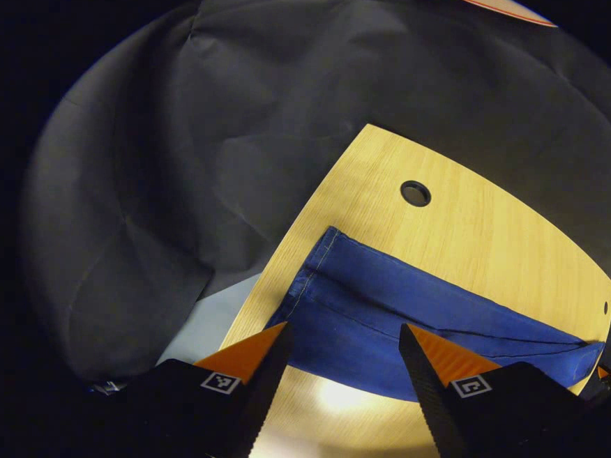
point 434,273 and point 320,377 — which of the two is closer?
point 320,377

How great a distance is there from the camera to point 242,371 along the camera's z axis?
0.285 ft

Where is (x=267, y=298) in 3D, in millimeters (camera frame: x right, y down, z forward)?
(-57, 111, 300)

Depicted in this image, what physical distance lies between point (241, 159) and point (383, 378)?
2.009 ft

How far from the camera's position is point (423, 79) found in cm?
25.8

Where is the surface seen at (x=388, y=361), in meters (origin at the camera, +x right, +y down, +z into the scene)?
(0.106, 0.213, 0.245)

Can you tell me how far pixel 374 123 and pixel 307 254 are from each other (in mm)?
353

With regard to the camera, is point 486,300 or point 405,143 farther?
point 405,143

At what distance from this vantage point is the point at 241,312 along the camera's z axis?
28.9 cm

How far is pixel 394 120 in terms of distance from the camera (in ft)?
1.273

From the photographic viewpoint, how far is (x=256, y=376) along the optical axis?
0.086 metres

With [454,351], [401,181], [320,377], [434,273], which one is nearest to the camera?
[454,351]

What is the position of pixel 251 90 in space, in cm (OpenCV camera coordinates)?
(-13.4, -33.2, 38.2)

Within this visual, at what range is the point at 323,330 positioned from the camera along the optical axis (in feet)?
0.895

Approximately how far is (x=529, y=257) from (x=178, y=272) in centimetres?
113.8

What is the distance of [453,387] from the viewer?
54 mm

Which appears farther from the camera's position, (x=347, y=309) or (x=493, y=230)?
(x=493, y=230)

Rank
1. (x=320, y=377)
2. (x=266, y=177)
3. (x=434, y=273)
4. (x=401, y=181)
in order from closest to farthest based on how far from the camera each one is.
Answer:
(x=320, y=377), (x=434, y=273), (x=401, y=181), (x=266, y=177)

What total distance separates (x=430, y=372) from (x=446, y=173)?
1.621 ft

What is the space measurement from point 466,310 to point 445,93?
0.427 metres

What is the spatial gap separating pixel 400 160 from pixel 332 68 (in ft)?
0.899

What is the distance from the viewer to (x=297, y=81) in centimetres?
36.7

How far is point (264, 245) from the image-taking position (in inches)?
36.21
